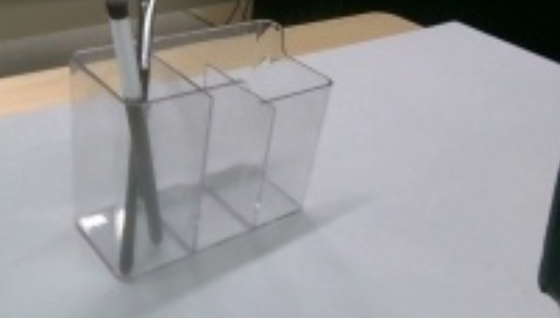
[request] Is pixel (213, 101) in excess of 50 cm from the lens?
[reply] Nope.
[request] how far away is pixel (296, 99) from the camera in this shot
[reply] 30.7 cm.
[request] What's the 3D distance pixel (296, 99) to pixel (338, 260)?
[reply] 9.2 cm.
